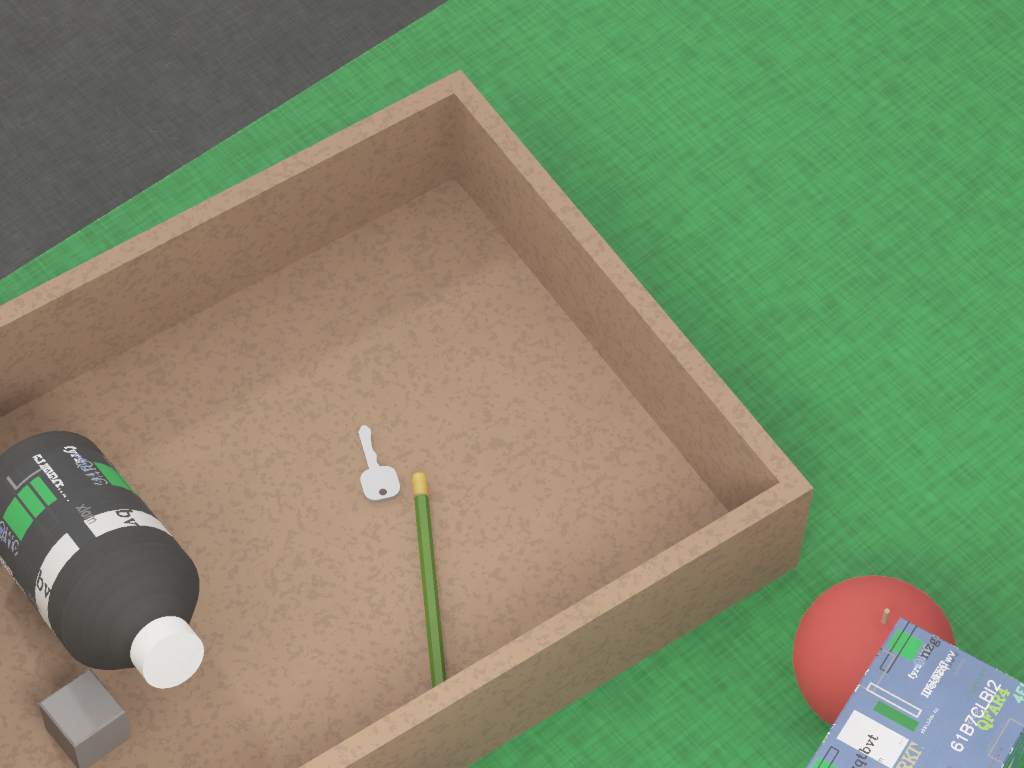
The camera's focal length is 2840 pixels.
How far back from the lens is the bottle at pixel (97, 560) in meters?
1.27 m
Need depth of the spot at pixel (336, 747) from the camera. Answer in meters.
1.25 m
Depth of the cube at pixel (85, 719) from the viewer in meters?
1.31 m
Any idea how far the spot at pixel (285, 731) is from the key at pixel (376, 474) in meters?
0.14 m
What is the distance between the camera and the pencil at pixel (429, 579) in meters?
1.38 m
What distance separates the cube at pixel (85, 719) from the pencil at pixel (429, 579) in meters?
0.18 m
is the spot at pixel (280, 289) closer than 3 m to the camera
Reply YES or NO.
YES
Taking depth into account, what's the distance between the spot at pixel (280, 289) and the bottle at pixel (97, 560) in meters?
0.25 m
